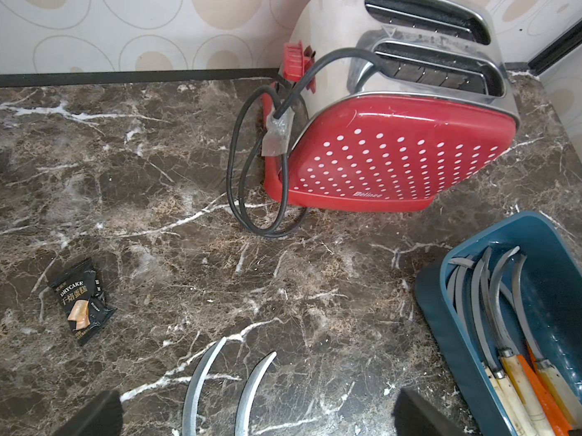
Lengthwise, the dark snack packet comes in at around 76 mm.
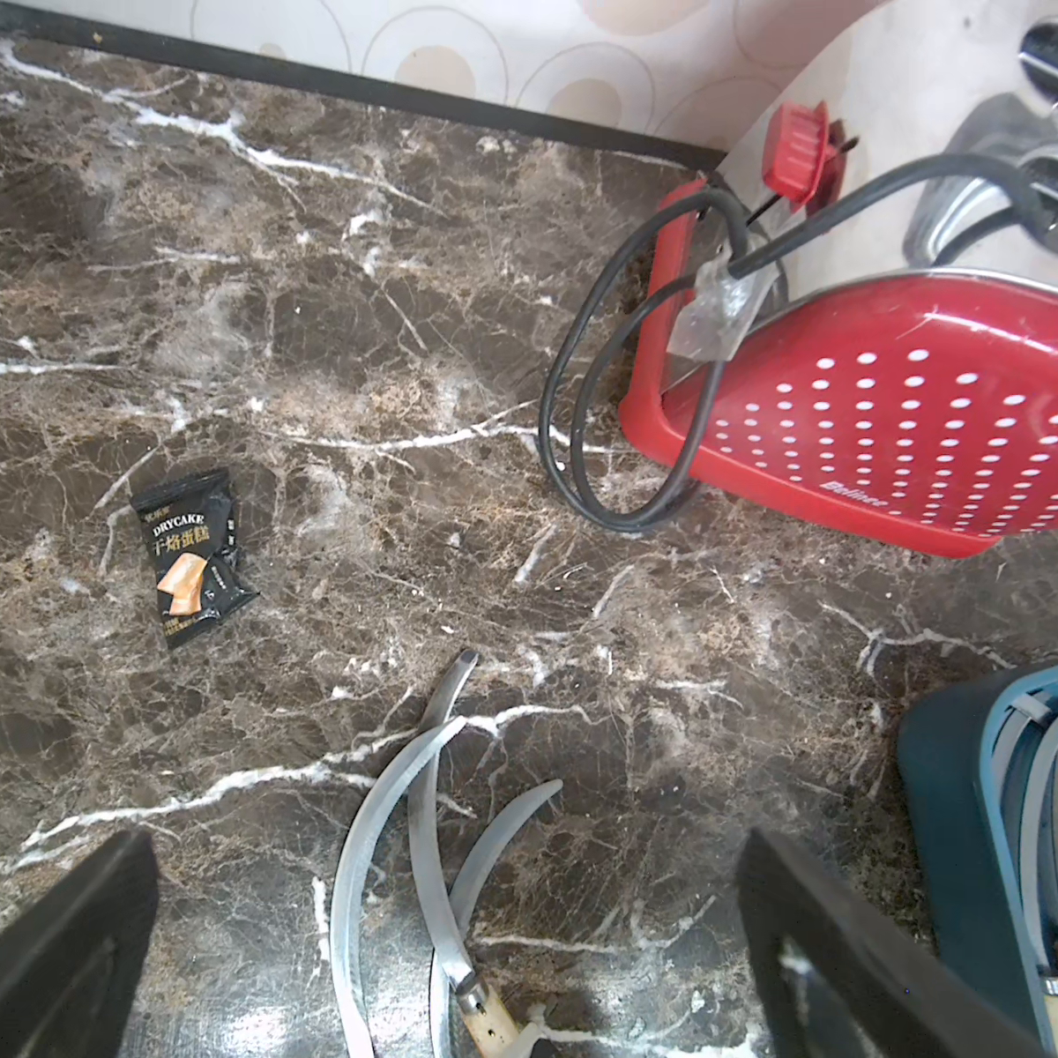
Lengthwise, the small black snack packet comes in at around 76 mm.
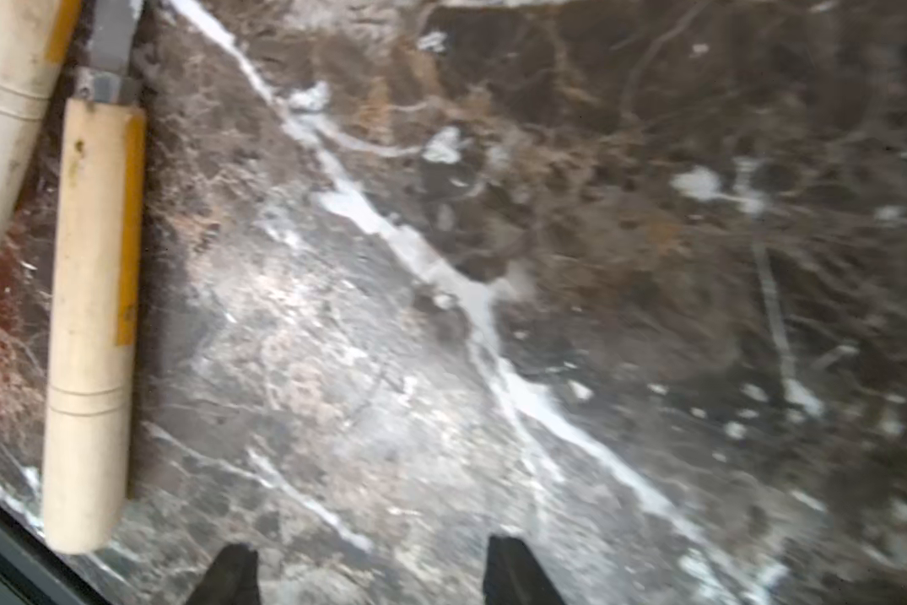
Lengthwise, the smooth pale wooden handle @ (x=90, y=323) comes in at around 125 mm.
